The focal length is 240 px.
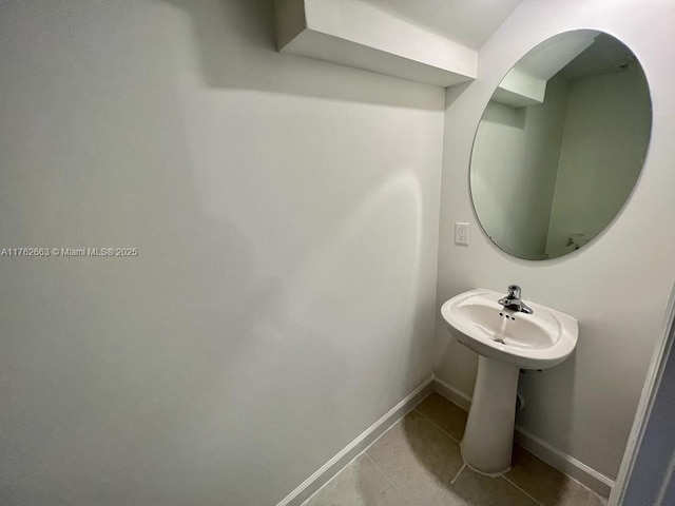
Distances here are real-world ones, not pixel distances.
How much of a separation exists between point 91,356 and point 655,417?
113cm

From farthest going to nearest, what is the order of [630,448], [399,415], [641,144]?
1. [399,415]
2. [641,144]
3. [630,448]

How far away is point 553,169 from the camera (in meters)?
1.05

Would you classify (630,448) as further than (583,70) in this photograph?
No

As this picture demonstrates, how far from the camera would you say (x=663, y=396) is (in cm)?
35

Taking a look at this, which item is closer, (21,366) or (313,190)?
(21,366)

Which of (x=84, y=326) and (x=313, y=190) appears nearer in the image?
(x=84, y=326)

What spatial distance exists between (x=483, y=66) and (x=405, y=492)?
200 cm

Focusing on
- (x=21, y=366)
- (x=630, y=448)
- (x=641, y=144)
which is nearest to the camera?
(x=630, y=448)

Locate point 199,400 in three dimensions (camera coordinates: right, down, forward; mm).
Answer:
(-445, 476, 786)

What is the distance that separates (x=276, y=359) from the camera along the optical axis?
0.93 m

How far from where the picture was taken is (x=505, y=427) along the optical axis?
3.78 feet

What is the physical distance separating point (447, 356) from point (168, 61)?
189 centimetres

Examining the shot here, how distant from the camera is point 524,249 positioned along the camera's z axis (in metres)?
1.14

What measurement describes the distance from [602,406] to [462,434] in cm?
66

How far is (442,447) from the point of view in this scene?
1.32 m

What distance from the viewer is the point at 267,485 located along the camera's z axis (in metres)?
0.99

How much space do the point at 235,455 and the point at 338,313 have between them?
632 mm

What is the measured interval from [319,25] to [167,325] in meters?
0.94

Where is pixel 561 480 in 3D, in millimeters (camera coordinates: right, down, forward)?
(1057, 1072, 1147)

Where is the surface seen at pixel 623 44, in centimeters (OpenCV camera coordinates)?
(98, -71, 83)

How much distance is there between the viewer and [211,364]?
2.60 feet

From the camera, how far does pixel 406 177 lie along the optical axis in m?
1.21
